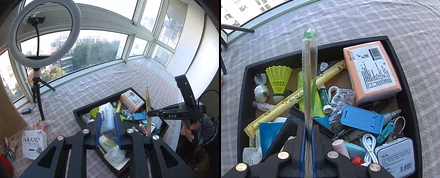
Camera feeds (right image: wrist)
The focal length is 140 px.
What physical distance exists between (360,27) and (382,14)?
104 millimetres

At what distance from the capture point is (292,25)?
390mm

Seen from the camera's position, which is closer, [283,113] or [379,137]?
[379,137]

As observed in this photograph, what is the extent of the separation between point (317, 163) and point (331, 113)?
0.552 ft

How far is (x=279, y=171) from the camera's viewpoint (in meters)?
0.061

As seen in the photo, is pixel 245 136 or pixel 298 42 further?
pixel 298 42

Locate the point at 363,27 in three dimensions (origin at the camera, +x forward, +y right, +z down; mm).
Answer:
(344, 96, -166)

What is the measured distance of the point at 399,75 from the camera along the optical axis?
0.766ft

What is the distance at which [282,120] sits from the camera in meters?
0.223

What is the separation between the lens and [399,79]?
0.767 ft

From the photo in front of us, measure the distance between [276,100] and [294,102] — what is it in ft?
0.198

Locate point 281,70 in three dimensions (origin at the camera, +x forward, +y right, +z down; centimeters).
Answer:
(27.4, -10.1, -4.1)

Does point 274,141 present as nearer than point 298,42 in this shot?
Yes

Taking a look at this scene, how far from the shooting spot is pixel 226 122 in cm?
29.4

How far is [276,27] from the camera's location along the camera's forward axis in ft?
1.323

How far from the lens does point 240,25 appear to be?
422 millimetres

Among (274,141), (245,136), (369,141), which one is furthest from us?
(245,136)

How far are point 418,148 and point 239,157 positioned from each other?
338 millimetres

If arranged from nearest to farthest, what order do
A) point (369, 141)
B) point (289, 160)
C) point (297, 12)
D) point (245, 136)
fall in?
point (289, 160)
point (369, 141)
point (245, 136)
point (297, 12)

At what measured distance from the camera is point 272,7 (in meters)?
0.418

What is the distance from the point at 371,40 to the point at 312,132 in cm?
23.1

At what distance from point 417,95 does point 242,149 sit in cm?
39.0

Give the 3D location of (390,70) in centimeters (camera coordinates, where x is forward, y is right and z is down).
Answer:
(23.3, 11.1, -3.3)
